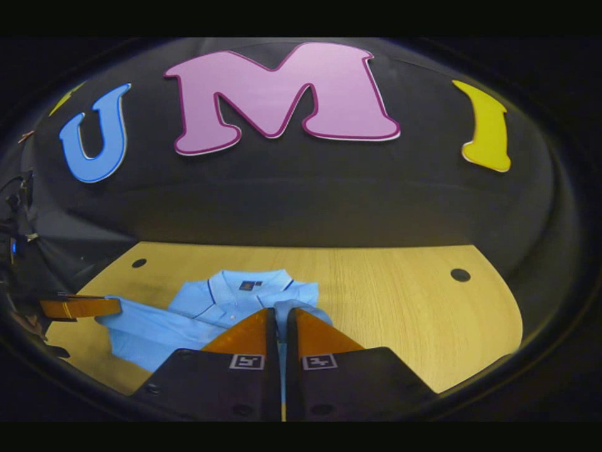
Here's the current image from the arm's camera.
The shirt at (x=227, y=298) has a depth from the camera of 35.8 cm.
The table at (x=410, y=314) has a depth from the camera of 30.2 cm.
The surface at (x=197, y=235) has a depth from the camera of 50.7 cm.
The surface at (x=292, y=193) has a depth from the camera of 40.5 cm.
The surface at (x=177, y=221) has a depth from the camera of 47.4 cm.
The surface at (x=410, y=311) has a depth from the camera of 30.9 cm.
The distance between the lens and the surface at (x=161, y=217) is 46.5 cm.
